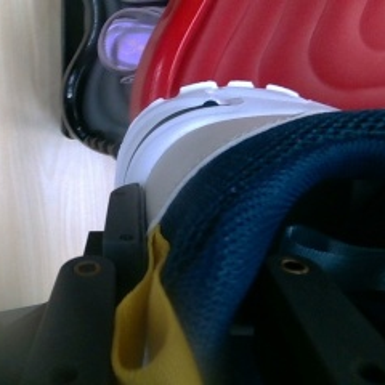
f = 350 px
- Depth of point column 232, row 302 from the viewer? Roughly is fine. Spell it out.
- Sixty-nine millimetres.
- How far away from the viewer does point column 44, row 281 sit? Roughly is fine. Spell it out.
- Four hundred ninety-three millimetres.
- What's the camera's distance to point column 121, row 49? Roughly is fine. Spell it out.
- Three hundred forty-three millimetres.
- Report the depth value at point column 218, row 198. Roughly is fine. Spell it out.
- Seventy-two millimetres.
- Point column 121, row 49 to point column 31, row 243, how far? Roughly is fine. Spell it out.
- Two hundred ninety-six millimetres.
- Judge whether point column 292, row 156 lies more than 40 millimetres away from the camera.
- Yes.
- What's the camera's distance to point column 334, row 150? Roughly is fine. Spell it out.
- Seventy-five millimetres.
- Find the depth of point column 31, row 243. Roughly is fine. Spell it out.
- Four hundred sixty-eight millimetres.
